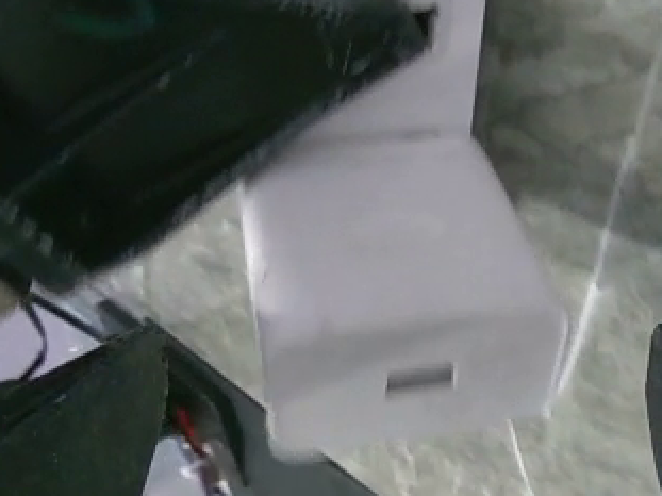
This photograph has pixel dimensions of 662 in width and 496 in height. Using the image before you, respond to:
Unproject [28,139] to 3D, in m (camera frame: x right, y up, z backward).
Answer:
(-0.054, 0.020, -0.158)

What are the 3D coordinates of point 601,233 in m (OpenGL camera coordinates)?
(0.062, 0.003, -0.186)

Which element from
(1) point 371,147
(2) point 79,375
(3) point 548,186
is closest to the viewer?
(2) point 79,375

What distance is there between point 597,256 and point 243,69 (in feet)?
0.301

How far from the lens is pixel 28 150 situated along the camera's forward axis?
158 millimetres

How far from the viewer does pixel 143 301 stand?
0.570m

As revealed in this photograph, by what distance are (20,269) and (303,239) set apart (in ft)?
0.173

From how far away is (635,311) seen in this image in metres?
0.187

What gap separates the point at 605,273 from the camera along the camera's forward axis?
0.623ft

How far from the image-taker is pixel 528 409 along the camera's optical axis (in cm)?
15.2

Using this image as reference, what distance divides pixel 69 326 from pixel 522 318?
2.103 ft

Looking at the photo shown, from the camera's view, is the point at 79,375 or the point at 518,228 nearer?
the point at 79,375

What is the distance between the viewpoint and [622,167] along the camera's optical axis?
0.172 m

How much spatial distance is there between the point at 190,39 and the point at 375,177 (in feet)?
0.140

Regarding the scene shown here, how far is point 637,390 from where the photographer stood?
0.198 m

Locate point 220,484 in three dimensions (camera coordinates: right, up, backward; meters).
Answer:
(-0.075, -0.163, -0.589)

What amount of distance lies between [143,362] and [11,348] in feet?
2.418

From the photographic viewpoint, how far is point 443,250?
0.148 m

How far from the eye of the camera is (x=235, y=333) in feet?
1.439

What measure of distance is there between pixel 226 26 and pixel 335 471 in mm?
290

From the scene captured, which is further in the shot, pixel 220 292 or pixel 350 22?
pixel 220 292

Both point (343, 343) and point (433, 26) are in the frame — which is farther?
point (433, 26)

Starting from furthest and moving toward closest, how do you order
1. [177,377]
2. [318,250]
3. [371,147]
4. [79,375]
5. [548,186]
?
[177,377] → [548,186] → [371,147] → [318,250] → [79,375]
